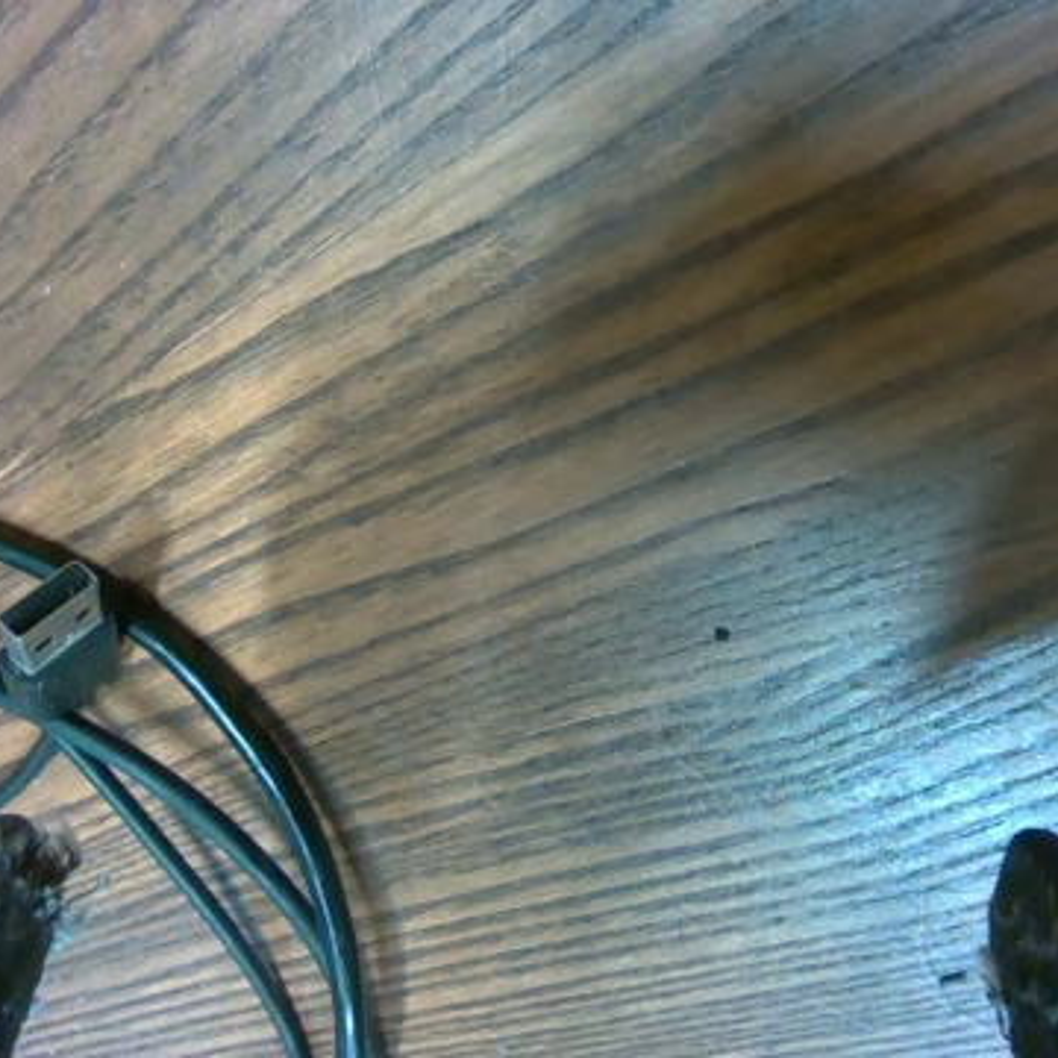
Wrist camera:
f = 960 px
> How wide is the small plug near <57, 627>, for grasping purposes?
Width-wise, the small plug near <57, 627> comes in at 1.8 centimeters.
